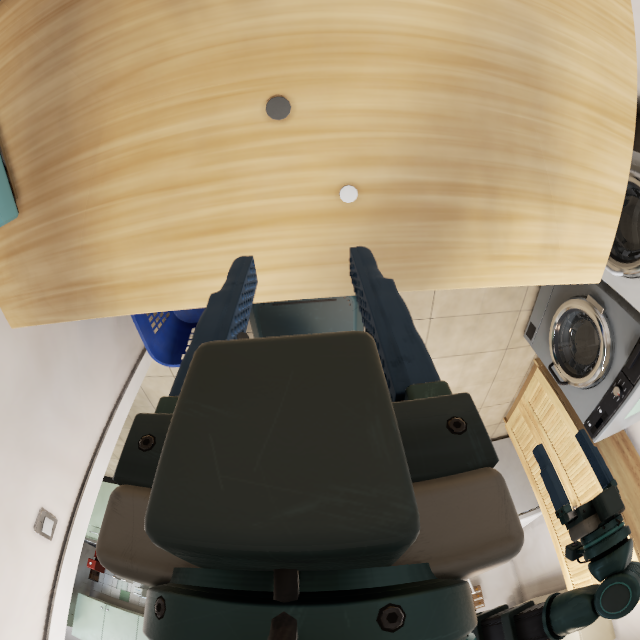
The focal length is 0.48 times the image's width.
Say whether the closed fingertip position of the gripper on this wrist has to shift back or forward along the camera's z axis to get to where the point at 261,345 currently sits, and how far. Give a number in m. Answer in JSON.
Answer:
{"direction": "back", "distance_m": 0.116}

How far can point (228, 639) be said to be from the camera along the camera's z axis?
0.069 feet

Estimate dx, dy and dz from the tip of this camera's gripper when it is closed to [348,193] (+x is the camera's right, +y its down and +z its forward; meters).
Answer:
(0.043, -0.117, 0.174)

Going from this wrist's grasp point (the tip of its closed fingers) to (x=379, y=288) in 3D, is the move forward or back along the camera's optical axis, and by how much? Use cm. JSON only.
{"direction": "back", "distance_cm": 4.3}

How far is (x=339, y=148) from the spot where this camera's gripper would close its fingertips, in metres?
0.220

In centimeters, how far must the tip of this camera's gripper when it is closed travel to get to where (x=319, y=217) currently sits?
21.5

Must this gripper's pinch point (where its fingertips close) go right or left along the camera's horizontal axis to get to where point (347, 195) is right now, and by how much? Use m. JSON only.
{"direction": "right", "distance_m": 0.042}

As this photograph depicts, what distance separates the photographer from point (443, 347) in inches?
66.51

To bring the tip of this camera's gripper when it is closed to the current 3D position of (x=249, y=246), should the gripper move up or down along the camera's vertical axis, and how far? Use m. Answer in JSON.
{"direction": "up", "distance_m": 0.063}

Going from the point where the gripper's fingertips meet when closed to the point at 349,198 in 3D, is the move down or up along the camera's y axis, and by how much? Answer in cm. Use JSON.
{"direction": "up", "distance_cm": 11.2}

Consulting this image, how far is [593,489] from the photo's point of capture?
3.532 feet

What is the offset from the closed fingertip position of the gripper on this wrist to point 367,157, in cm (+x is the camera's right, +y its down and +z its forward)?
(6.4, -15.5, 15.2)

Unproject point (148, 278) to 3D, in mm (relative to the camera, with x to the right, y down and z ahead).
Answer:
(-244, -59, 392)

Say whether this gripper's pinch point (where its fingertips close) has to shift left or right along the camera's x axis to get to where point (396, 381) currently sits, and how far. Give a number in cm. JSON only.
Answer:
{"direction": "right", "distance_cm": 3.1}

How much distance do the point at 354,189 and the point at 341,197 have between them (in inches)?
0.71

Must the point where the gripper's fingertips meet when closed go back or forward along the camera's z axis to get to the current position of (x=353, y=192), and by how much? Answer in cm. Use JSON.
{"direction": "forward", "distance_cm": 17.4}

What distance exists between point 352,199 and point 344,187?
1.8 cm

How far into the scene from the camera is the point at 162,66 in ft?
0.764

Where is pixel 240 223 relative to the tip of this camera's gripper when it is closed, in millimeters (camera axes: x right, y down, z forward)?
(-88, -88, 192)
